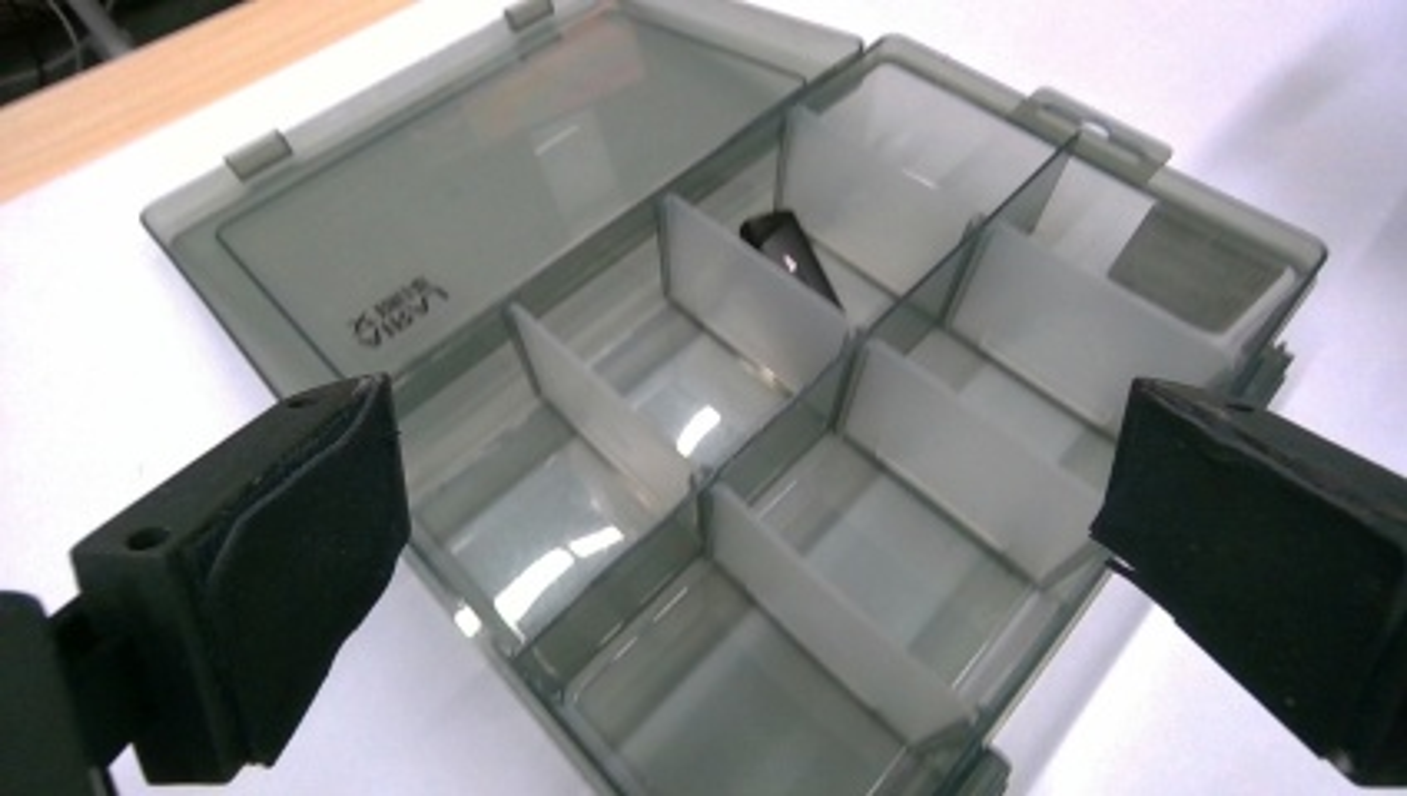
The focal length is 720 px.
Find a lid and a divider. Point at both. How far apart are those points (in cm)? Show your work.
Lid: pixel (360, 233), depth ≈ 23.4 cm
Divider: pixel (887, 678), depth ≈ 13.2 cm
Gap in the image plane ≈ 18.0 cm
Depth gap = 23.4 − 13.2 = 10.2 cm
Distance = √(gap in the image plane² + depth gap²) = √(18.0² + 10.2²) = 20.7 cm
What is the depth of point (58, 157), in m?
0.29
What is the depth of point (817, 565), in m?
0.17
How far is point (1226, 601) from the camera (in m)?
0.07
